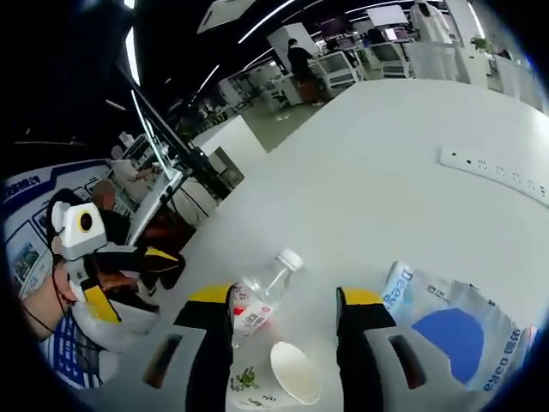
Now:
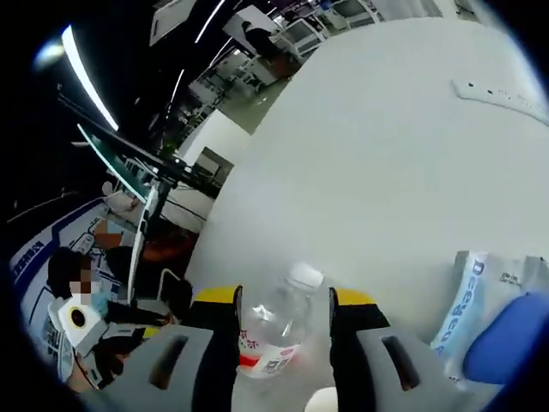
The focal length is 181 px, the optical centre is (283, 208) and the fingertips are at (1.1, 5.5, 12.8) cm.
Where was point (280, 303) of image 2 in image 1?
[269, 273]
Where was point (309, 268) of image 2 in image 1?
[293, 253]
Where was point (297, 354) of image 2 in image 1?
[271, 318]
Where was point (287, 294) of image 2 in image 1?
[275, 269]
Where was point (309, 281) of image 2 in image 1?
[292, 262]
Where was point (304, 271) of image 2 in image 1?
[290, 254]
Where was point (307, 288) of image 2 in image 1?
[290, 267]
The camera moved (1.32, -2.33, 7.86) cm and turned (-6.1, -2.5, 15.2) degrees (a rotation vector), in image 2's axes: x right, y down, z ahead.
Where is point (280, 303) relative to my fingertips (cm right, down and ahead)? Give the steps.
In image 1: (269, 273)
Lens distortion: too large to triangulate
Depth ≈ 13.5 cm
Right of the camera ≈ -0.3 cm
Down from the camera ≈ 7.8 cm
From the fingertips = (right, down, depth) − fingertips = (-0.3, 7.8, 13.5) − (1.1, 5.5, 12.8) = (-1.4, 2.3, 0.7) cm
Between the fingers? no
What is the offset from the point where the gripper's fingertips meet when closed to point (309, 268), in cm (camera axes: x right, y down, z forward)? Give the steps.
In image 1: (293, 253)
Lens distortion: small
Without the rotation = (293, 253) rotated by (6.1, 2.5, -15.2) degrees = (309, 228)
Shift in y = 228 − 268 = -40 px
Pixels from centre = 228 − 208 = 20 px
Depth = (focal length × move down − pixels from centre × move ahead) ÷ shift = (181 × (-2.33) − 20 × 7.86) ÷ (-40) = (-421.73 − 157.2) ÷ (-40) = -578.93 ÷ (-40) = 14.5 cm
Right of the camera ≈ 2.1 cm
Down from the camera ≈ 5.0 cm
From the fingertips = (right, down, depth) − fingertips = (2.1, 5.0, 14.5) − (1.1, 5.5, 12.8) = (1.0, -0.5, 1.7) cm
Between the fingers? no
